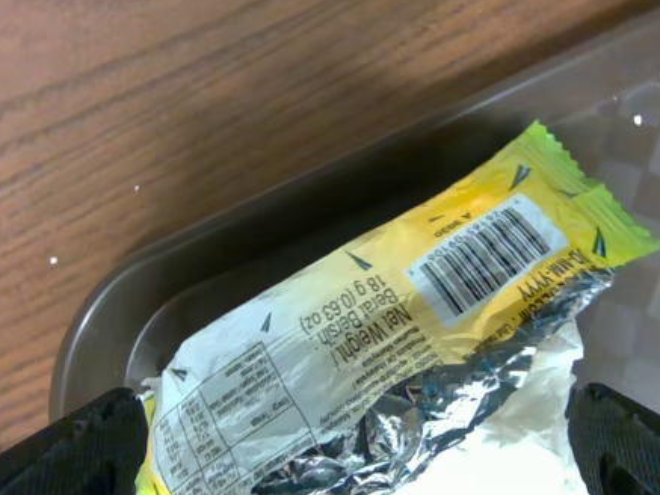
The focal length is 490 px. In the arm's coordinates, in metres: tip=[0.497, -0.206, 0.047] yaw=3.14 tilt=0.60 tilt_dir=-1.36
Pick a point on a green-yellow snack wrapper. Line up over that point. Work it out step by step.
Green-yellow snack wrapper: at (425, 307)
Spot straight below the gripper: (353, 406)
Offset right in the picture ≈ 0.015 m
Offset up in the picture ≈ 0.020 m
Picture right, in the arm's axes = (cos(yaw), sin(yaw)) = (cos(3.14), sin(3.14)) = (-1.000, 0.002)
Picture up, in the arm's axes = (-sin(yaw), cos(yaw)) = (-0.002, -1.000)
Move = offset right * picture right + offset up * picture up = 0.015 * (-1.000, 0.002) + 0.020 * (-0.002, -1.000) = (-0.015, -0.020) m
Goal = tip + move = (0.497, -0.206) + (-0.015, -0.020) = (0.482, -0.226) m
Length of the move = sqrt((-0.015)^2 + (-0.020)^2) = 0.025 m
Lined up to begin with (within 0.02 m)? 0.025 >= 0.02, so no
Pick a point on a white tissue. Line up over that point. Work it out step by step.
White tissue: at (536, 450)
Spot straight below the gripper: (353, 406)
Offset right in the picture ≈ 0.039 m
Offset up in the picture ≈ -0.010 m
Picture right, in the arm's axes = (cos(yaw), sin(yaw)) = (cos(3.14), sin(3.14)) = (-1.000, 0.002)
Picture up, in the arm's axes = (-sin(yaw), cos(yaw)) = (-0.002, -1.000)
Move = offset right * picture right + offset up * picture up = 0.039 * (-1.000, 0.002) + (-0.010) * (-0.002, -1.000) = (-0.039, 0.010) m
Goal = tip + move = (0.497, -0.206) + (-0.039, 0.010) = (0.458, -0.196) m
Length of the move = sqrt((-0.039)^2 + 0.010^2) = 0.040 m
Lined up to begin with (within 0.02 m)? 0.040 >= 0.02, so no
